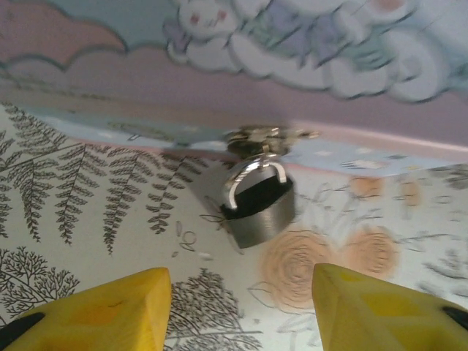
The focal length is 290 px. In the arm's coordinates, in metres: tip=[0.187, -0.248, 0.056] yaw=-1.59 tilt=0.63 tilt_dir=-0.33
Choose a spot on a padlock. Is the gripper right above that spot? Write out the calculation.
Padlock: at (257, 208)
Where the gripper would land: (222, 261)
Offset right in the picture ≈ 0.009 m
Offset up in the picture ≈ 0.023 m
Picture right, in the arm's axes = (cos(yaw), sin(yaw)) = (cos(-1.59), sin(-1.59)) = (-0.019, -1.000)
Picture up, in the arm's axes = (-sin(yaw), cos(yaw)) = (1.000, -0.019)
Move = offset right · picture right + offset up · picture up = 0.009 · (-0.019, -1.000) + 0.023 · (1.000, -0.019) = (0.023, -0.009) m
New position = tip + move = (0.187, -0.248) + (0.023, -0.009) = (0.210, -0.257) m
Distance to move = √(0.023² + (-0.009)²) = 0.025 m
Lined up (within 0.02 m)? 0.025 ≥ 0.02, so no
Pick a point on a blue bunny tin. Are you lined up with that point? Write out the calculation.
Blue bunny tin: at (307, 44)
Where the gripper would land: (222, 261)
Offset right in the picture ≈ 0.010 m
Offset up in the picture ≈ 0.063 m
Picture right, in the arm's axes = (cos(yaw), sin(yaw)) = (cos(-1.59), sin(-1.59)) = (-0.019, -1.000)
Picture up, in the arm's axes = (-sin(yaw), cos(yaw)) = (1.000, -0.019)
Move = offset right · picture right + offset up · picture up = 0.010 · (-0.019, -1.000) + 0.063 · (1.000, -0.019) = (0.063, -0.011) m
New position = tip + move = (0.187, -0.248) + (0.063, -0.011) = (0.250, -0.259) m
Distance to move = √(0.063² + (-0.011)²) = 0.064 m
Lined up (within 0.02 m)? 0.064 ≥ 0.02, so no
